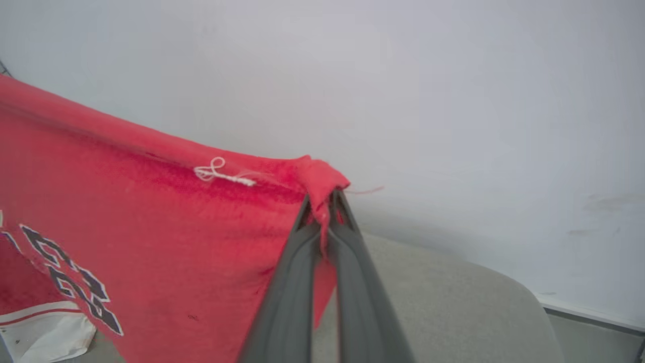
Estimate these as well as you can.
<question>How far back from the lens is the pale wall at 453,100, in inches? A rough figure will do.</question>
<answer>The camera is 14 in from the pale wall at 453,100.</answer>
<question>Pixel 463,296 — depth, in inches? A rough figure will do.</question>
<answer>Roughly 16 in from the viewpoint.</answer>
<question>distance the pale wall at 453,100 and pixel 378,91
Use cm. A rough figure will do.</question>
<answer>It's about 11 cm.</answer>
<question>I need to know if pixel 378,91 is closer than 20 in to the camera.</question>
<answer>yes</answer>
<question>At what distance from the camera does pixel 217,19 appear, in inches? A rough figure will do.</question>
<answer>The depth is 14 in.</answer>
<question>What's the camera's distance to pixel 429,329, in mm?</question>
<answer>About 348 mm.</answer>
